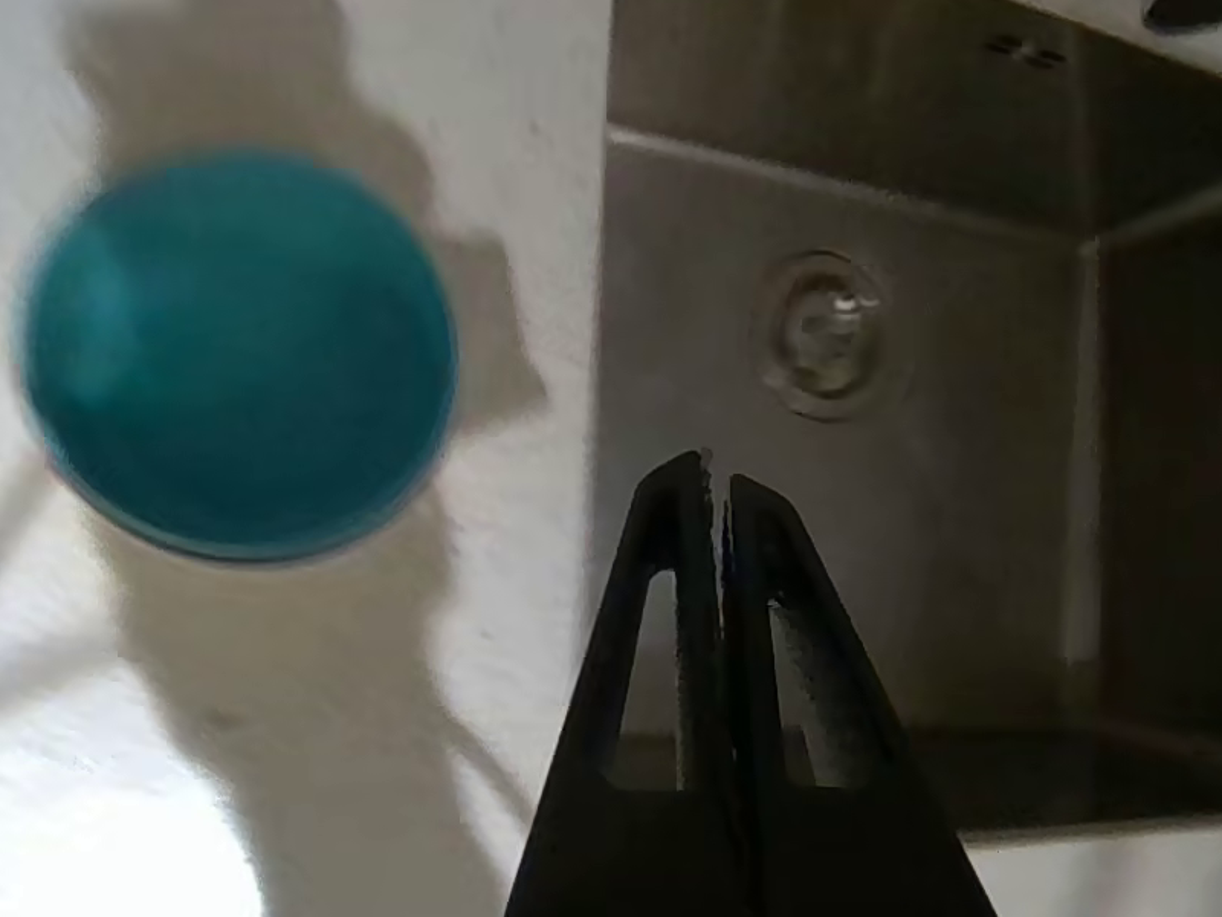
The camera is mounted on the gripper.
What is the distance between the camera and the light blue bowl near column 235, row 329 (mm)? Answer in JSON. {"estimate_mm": 297}
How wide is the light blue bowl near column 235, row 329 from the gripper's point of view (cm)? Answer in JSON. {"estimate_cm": 11.2}
